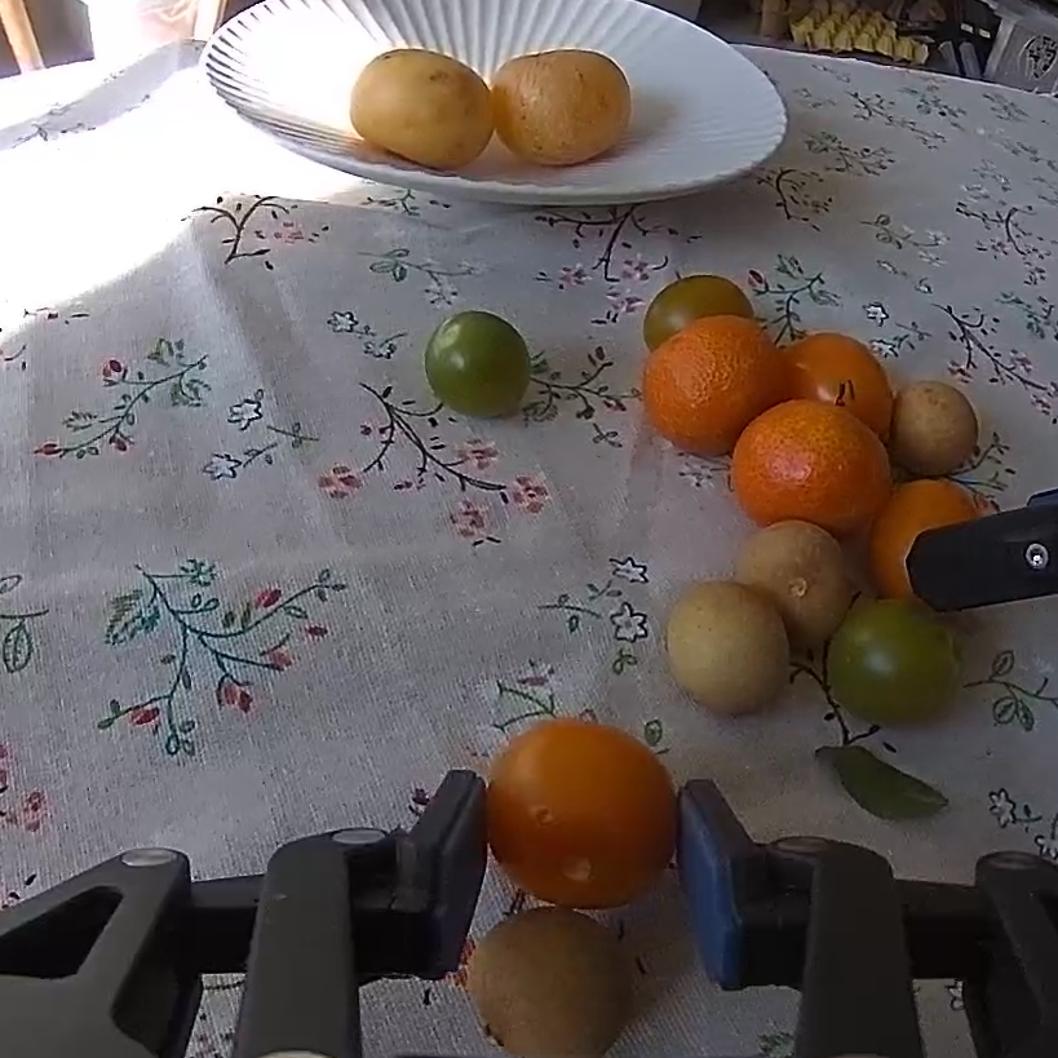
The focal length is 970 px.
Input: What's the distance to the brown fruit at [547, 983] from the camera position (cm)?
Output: 13.9 centimeters
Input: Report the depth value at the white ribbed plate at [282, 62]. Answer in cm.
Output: 30.6 centimeters
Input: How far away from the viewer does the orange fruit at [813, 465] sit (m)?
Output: 0.214 meters
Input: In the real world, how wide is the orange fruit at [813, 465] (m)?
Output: 0.038 meters
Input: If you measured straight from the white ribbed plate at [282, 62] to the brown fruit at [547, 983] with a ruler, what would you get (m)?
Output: 0.320 meters
